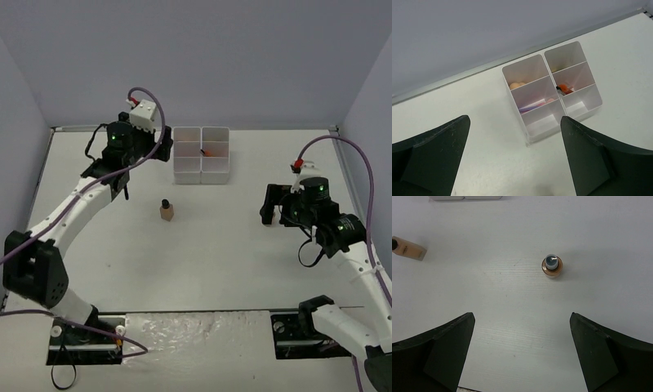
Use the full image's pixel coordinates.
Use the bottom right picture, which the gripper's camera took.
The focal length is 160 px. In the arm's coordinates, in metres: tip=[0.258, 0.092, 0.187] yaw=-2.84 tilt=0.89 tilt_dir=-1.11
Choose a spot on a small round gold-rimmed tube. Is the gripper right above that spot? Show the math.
Small round gold-rimmed tube: at (552, 265)
Spot straight below the gripper: (540, 305)
Offset right in the picture ~ 0.027 m
Offset up in the picture ~ 0.064 m
Picture right, in the arm's axes = (cos(yaw), sin(yaw)) = (cos(-2.84), sin(-2.84)) = (-0.955, -0.297)
Picture up, in the arm's axes = (-sin(yaw), cos(yaw)) = (0.297, -0.955)
Move = offset right * picture right + offset up * picture up = 0.027 * (-0.955, -0.297) + 0.064 * (0.297, -0.955) = (-0.007, -0.069) m
Target = tip + move = (0.258, 0.092) + (-0.007, -0.069) = (0.251, 0.023) m
Distance to move = sqrt((-0.007)**2 + (-0.069)**2) = 0.069 m
Lined up (within 0.02 m)? 0.069 >= 0.02, so no
